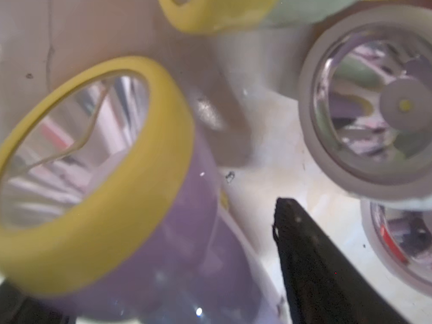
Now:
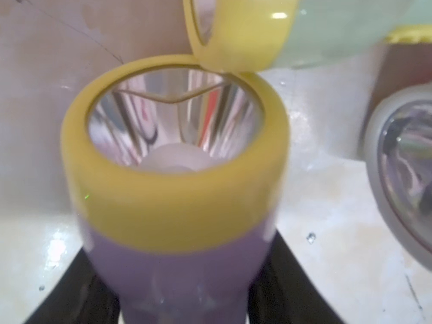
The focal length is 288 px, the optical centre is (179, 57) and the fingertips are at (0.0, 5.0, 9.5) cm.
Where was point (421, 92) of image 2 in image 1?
[367, 18]
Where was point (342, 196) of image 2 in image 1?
[267, 134]
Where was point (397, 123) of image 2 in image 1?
[339, 48]
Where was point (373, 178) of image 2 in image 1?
[304, 108]
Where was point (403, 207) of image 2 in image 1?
[327, 135]
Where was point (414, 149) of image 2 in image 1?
[350, 75]
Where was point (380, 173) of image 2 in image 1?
[311, 102]
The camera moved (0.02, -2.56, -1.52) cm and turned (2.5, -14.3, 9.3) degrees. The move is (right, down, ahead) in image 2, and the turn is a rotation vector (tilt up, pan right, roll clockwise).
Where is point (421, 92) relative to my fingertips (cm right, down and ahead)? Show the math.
Match in image 1: (367, 18)
Lens distortion: small
Without the rotation = (367, 18) rotated by (-2.5, 14.3, -9.3) degrees = (479, -20)
Shift in y = -20 - 92 = -112 px
Pixels from centre = -20 - 57 = -77 px
Depth = (focal length · move down - pixels from centre · move ahead) / shift = (288 · (-2.56) - (-77) · (-1.52)) / (-112) = (-737.28 - 117.04) / (-112) = -854.32 / (-112) = 7.6 cm
Right of the camera = (x - centre x) · depth / focal length = (421 - 179) · 7.6 / 288 = 6.4 cm
Down from the camera = (y - centre y) · depth / focal length = (92 - 57) · 7.6 / 288 = 0.9 cm
Offset = (right, down, depth) - fingertips = (6.4, 0.9, 7.6) - (0.0, 5.0, 9.5) = (6.4, -4.1, -1.9) cm
Would the fingertips close on that exact spot? no
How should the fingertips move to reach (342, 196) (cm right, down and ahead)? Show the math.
Match in image 1: (267, 134)
Lens distortion: small
Without the rotation = (267, 134) rotated by (-2.5, 14.3, -9.3) degrees = (370, 134)
Shift in y = 134 - 196 = -62 px
Pixels from centre = 134 - 57 = 77 px
Depth = (focal length · move down - pixels from centre · move ahead) / shift = (288 · (-2.56) - 77 · (-1.52)) / (-62) = (-737.28 - (-117.04)) / (-62) = -620.24 / (-62) = 10.0 cm
Right of the camera ≈ 5.7 cm
Down from the camera ≈ 4.5 cm
Offset = (right, down, depth) - fingertips = (5.7, 4.5, 10.0) - (0.0, 5.0, 9.5) = (5.7, -0.5, 0.5) cm
Would the fingertips close on that exact spot? no
